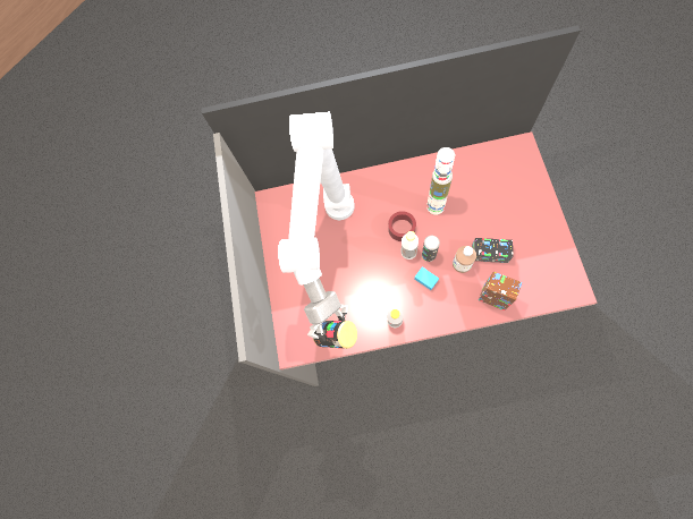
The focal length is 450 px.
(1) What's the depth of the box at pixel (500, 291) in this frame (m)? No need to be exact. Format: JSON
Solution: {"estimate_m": 1.4}
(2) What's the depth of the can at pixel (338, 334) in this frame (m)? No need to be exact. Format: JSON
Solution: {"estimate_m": 1.2}
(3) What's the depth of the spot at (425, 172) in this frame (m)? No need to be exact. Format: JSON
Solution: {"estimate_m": 1.8}
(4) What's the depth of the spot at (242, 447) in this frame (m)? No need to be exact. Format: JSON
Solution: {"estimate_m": 2.3}
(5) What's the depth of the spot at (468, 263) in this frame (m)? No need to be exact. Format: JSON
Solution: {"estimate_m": 1.5}
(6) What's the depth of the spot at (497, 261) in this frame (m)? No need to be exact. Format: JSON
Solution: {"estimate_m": 1.6}
